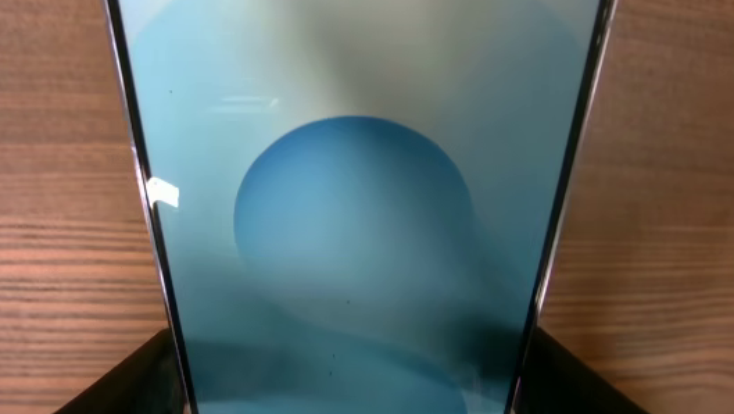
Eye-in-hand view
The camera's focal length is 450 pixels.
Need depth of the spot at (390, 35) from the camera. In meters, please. 0.064 m
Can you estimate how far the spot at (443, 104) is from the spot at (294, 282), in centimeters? 3.9 cm
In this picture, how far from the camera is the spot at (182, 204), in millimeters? 72 mm
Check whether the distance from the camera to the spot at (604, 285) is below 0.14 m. No
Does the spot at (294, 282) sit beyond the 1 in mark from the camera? Yes
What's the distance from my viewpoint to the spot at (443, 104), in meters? 0.068 m
